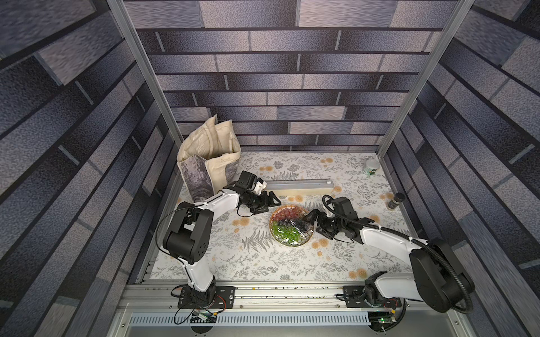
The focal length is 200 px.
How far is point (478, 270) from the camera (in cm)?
67.4
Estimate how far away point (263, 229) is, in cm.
93.0
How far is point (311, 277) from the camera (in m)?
0.81
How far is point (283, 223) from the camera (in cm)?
89.8
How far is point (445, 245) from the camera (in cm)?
45.9
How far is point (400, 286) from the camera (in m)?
0.56
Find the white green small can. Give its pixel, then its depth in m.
(372, 165), 1.085 m
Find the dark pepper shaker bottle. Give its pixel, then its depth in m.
(400, 197), 0.918 m
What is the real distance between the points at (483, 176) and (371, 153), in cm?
61.0
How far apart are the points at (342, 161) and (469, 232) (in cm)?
62.2
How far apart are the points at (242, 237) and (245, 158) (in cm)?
48.1
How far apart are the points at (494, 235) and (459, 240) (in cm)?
12.9
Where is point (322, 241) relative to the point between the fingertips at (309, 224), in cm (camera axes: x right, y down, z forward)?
5.7, 7.7, 0.8
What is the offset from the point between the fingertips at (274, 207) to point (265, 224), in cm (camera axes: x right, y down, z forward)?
-3.9, 8.6, 3.0
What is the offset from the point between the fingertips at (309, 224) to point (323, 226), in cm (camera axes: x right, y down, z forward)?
3.4, -2.0, -9.7
